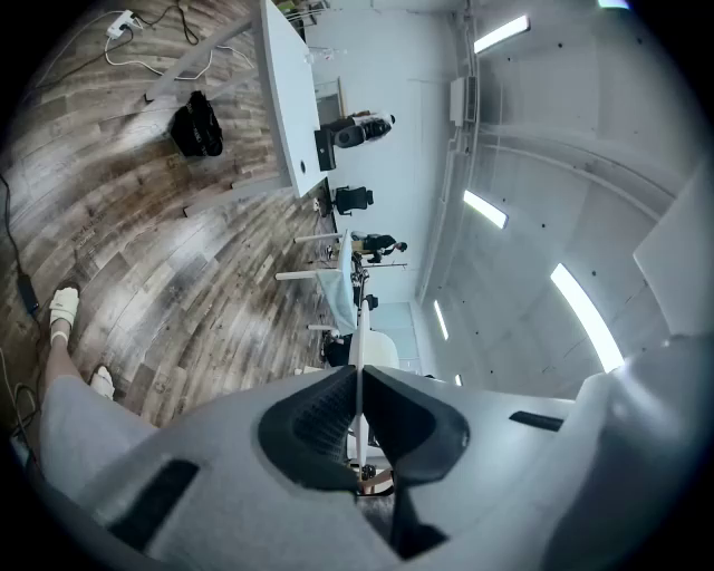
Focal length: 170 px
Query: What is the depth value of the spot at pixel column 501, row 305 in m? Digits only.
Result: 2.81
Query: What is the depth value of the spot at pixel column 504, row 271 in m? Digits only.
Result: 2.69
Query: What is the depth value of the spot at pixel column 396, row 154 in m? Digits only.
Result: 2.99
